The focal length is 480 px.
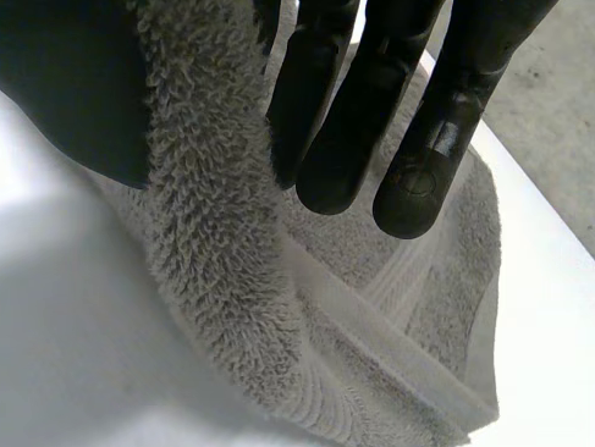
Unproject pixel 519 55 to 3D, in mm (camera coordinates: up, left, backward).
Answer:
(204, -269, -606)

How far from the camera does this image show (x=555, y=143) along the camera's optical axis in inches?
24.07

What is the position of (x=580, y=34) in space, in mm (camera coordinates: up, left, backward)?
(215, -321, -571)

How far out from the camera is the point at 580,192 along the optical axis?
611 mm

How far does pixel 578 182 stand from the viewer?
2.000 feet

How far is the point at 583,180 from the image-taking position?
23.84 inches

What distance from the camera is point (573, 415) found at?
1.084 ft

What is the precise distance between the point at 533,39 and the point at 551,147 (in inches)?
5.15

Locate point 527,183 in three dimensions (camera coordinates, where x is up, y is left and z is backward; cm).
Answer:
(4.9, -28.1, -61.3)

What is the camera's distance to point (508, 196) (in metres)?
0.550

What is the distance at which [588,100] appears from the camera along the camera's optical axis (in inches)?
22.97

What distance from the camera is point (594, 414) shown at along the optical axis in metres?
0.352

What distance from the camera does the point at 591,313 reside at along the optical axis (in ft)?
1.629
